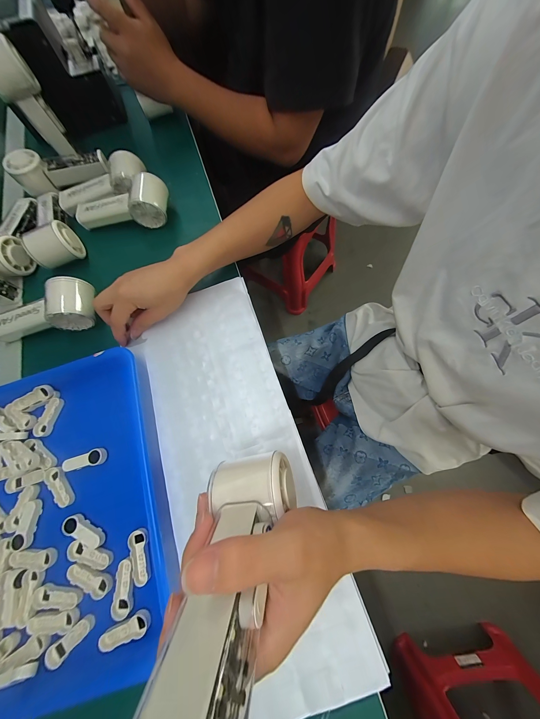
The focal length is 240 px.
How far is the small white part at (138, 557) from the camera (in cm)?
26.0
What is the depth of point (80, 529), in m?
0.27
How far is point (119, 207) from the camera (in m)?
0.37
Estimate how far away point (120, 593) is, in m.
0.25
